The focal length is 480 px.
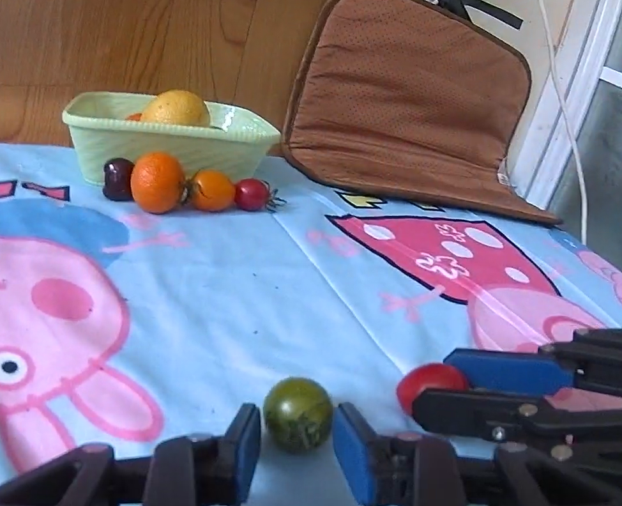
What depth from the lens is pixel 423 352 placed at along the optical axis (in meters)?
0.239

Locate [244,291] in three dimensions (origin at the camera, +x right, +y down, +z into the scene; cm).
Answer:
(-3.5, 2.0, 24.9)

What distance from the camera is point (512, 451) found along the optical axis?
0.090m

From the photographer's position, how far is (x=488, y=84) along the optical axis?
2.047 ft

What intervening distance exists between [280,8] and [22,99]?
29.1cm

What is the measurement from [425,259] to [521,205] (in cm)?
32.2

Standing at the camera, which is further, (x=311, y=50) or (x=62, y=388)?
(x=311, y=50)

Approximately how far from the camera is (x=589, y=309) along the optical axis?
36.1 centimetres

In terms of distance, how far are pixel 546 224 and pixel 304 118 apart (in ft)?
1.110

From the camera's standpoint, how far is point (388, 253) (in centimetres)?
34.4

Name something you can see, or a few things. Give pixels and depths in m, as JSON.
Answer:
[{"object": "small orange tomato", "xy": [213, 190], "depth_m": 0.319}, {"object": "red cherry tomato", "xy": [253, 193], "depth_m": 0.343}, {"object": "yellow citrus", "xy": [175, 108], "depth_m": 0.356}, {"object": "pale green bowl", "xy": [114, 128], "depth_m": 0.303}, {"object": "green tomato", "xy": [297, 415], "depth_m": 0.150}, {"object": "dark fruit", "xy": [117, 177], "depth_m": 0.306}]

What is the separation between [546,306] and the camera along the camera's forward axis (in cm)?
33.8

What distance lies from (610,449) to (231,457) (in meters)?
0.107

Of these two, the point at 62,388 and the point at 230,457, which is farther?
the point at 62,388

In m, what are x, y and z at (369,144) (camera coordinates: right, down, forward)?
(0.073, -0.138, 0.589)

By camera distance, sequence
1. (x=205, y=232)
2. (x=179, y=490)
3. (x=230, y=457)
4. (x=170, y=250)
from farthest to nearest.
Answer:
(x=205, y=232) → (x=170, y=250) → (x=230, y=457) → (x=179, y=490)

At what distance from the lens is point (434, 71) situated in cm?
57.6

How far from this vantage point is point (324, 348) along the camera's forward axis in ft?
0.733
